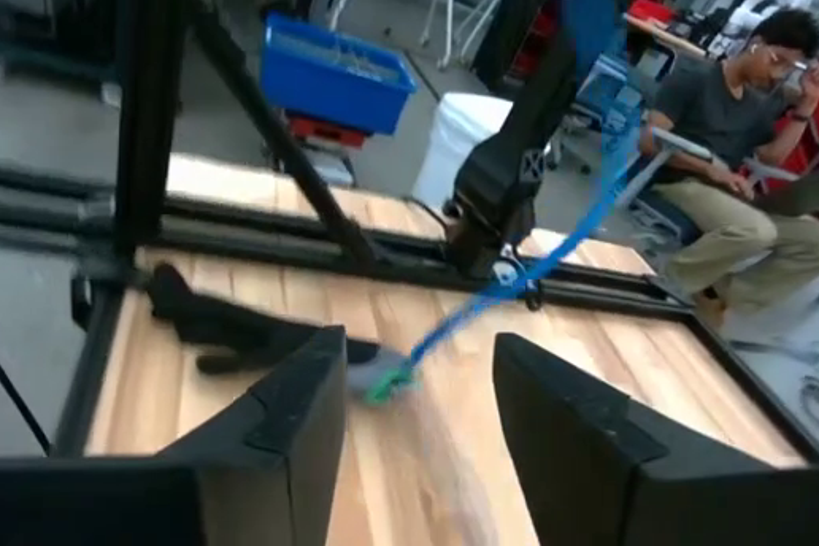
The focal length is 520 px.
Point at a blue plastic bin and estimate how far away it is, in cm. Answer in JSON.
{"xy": [335, 78], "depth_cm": 179.9}
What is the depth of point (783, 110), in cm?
204.8
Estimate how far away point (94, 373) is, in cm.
36.7
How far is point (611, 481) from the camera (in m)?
0.064
